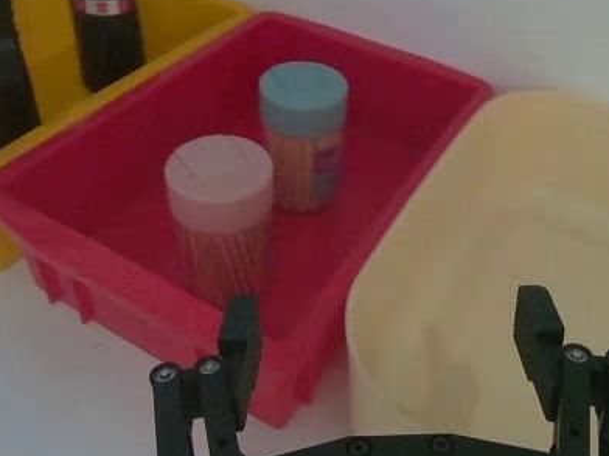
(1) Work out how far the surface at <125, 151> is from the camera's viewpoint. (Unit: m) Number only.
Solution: 0.355
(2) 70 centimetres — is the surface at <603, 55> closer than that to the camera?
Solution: yes
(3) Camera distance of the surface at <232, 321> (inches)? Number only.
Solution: 6.5
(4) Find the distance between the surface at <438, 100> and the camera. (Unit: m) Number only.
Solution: 0.380
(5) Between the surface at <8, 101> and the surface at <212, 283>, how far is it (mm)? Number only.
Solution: 167
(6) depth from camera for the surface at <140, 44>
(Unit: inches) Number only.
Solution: 17.5
